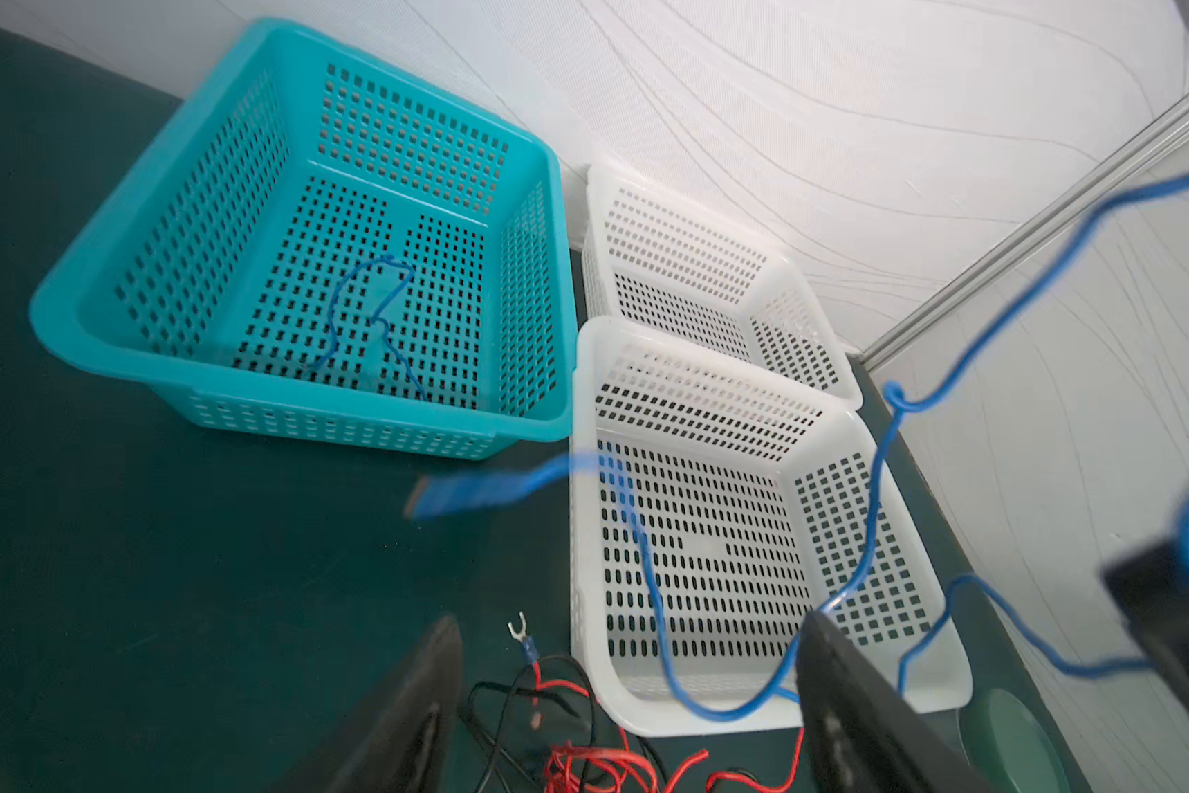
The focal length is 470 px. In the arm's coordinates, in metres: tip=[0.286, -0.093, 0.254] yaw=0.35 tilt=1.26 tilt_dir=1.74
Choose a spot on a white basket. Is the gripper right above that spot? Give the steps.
White basket: pixel (742, 453)
Going straight down, the gripper lands at: (393, 773)
Gap right in the image ≈ 0.276 m
Gap up in the image ≈ 0.266 m
Image right, in the arm's axes = (cos(yaw), sin(yaw)) = (cos(0.35), sin(0.35)) = (0.939, 0.343)
Image up, in the arm's axes = (-sin(yaw), cos(yaw)) = (-0.343, 0.939)
Move = gap right × image right + gap up × image up = 0.276 × (0.939, 0.343) + 0.266 × (-0.343, 0.939) = (0.168, 0.344) m
New position = tip + move = (0.286, -0.093) + (0.168, 0.344) = (0.454, 0.251) m
Length of the move = √(0.168² + 0.344²) = 0.383 m
Lined up (within 0.02 m)? 0.383 ≥ 0.02, so no
